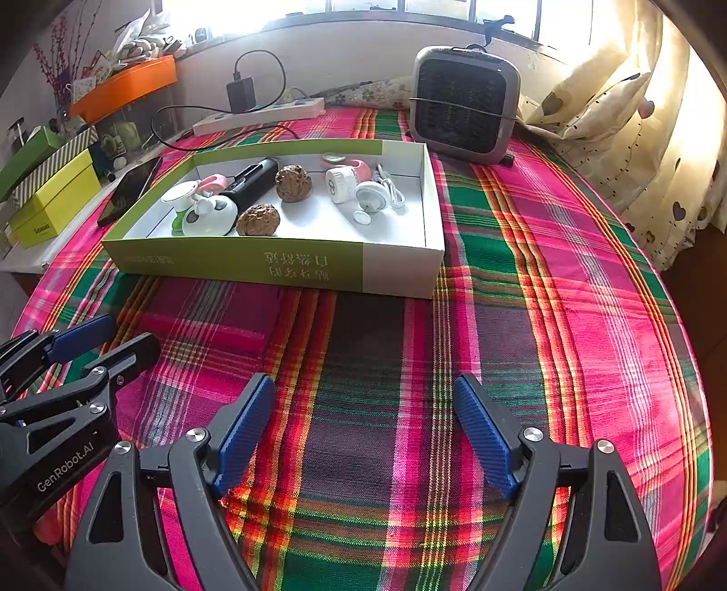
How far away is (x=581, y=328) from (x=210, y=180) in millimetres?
315

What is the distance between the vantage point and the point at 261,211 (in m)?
0.162

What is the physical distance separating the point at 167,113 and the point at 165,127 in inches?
1.41

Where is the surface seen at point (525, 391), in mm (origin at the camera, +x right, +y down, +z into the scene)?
(81, 42, 116)

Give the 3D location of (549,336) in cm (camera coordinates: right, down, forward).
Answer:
(10.8, 1.8, 13.4)

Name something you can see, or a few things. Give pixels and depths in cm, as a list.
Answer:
- plaid counter (567, 318): 14.1 cm

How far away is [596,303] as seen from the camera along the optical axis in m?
0.148

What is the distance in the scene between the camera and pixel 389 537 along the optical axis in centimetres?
8.0

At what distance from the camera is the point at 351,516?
3.38 inches

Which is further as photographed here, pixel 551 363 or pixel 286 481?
pixel 551 363

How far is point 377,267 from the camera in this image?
5.29 inches

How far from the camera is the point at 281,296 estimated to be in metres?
0.152

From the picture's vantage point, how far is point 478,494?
0.291ft

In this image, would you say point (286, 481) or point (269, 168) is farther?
point (269, 168)

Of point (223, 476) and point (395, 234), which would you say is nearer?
point (223, 476)

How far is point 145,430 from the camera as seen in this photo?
10.1 cm

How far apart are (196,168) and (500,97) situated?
0.325 metres

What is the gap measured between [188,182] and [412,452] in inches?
9.66
